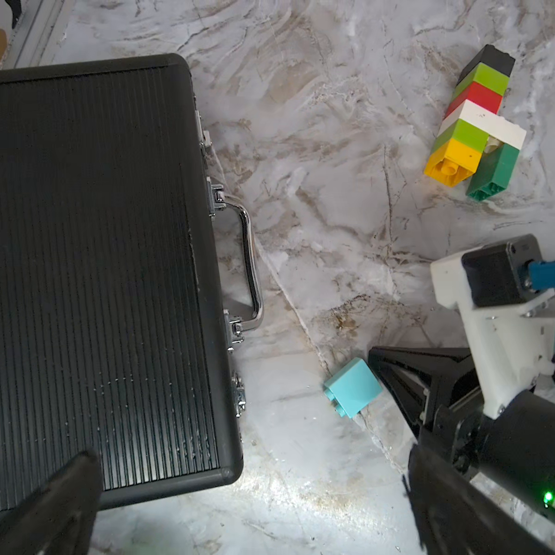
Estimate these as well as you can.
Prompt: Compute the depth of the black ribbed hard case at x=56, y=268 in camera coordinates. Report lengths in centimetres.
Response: 21cm, roughly.

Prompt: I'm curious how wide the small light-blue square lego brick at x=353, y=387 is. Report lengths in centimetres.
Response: Best guess: 4cm.

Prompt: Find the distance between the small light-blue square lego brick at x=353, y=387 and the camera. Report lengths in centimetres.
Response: Depth: 27cm.

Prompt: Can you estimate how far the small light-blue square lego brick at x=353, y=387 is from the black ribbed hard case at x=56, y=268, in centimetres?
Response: Approximately 25cm.

